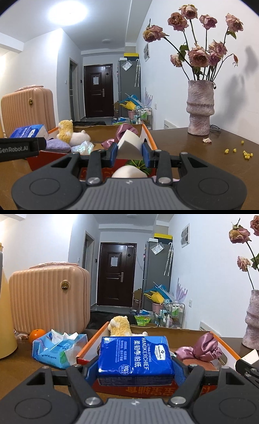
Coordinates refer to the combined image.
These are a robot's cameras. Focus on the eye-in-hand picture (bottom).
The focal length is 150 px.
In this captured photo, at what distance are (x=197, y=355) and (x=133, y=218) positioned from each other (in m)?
4.143

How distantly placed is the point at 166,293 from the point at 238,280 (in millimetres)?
1464

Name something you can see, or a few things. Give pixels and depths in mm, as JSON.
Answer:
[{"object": "pink suitcase", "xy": [49, 298], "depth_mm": 393}, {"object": "blue handkerchief tissue pack", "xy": [135, 358], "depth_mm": 130}, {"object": "pink satin scrunchie", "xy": [201, 349], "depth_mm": 292}, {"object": "orange cardboard box", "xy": [90, 346], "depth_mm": 280}, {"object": "light blue wipes pack", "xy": [58, 349], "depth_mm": 303}]

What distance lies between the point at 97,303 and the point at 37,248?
2744 mm

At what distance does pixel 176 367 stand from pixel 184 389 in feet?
0.160

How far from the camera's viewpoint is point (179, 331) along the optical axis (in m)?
0.419

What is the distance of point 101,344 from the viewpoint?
0.477ft

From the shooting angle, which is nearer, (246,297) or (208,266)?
(246,297)

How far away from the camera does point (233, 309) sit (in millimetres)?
865

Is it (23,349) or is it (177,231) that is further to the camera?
(177,231)

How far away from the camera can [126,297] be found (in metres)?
4.635

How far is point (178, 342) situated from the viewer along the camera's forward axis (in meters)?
0.426

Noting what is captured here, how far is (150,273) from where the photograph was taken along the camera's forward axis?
110.75 inches

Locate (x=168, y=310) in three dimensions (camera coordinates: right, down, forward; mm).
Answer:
(536, -116, 1962)

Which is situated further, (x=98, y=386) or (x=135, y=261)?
(x=135, y=261)

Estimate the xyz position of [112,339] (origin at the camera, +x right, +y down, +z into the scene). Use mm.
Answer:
(-18, 21, 151)

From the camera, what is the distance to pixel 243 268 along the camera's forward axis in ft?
1.428

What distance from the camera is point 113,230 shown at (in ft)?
13.116
